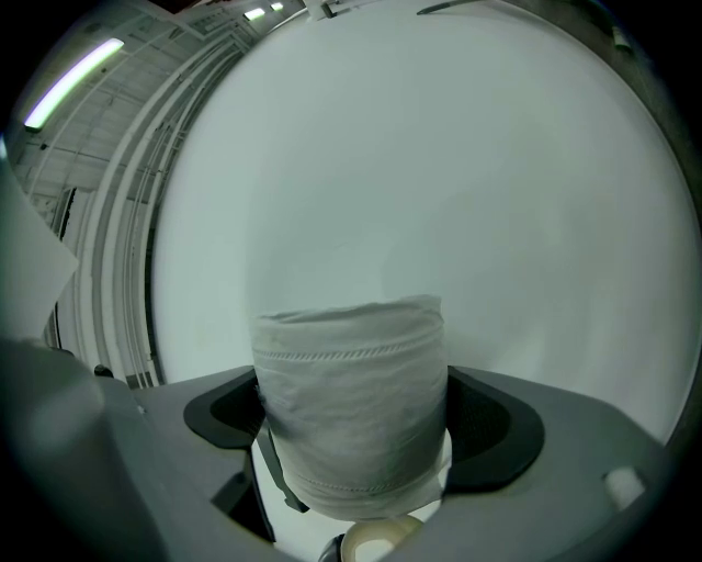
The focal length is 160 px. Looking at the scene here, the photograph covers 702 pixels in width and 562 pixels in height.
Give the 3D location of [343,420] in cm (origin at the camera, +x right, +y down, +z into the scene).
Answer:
(-0.3, 5.2, 5.1)

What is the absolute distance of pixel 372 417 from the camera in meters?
0.051

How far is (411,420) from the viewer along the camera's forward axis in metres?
0.053

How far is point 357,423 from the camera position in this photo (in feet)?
0.165

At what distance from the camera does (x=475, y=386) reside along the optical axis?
4.8 cm

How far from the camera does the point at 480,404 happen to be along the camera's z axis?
43mm

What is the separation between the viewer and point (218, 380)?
50mm

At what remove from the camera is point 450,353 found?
4.96 inches

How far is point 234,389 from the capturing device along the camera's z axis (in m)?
0.048

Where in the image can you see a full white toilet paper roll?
(353,401)

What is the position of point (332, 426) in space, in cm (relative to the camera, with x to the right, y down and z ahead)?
(-0.7, 5.5, 5.1)
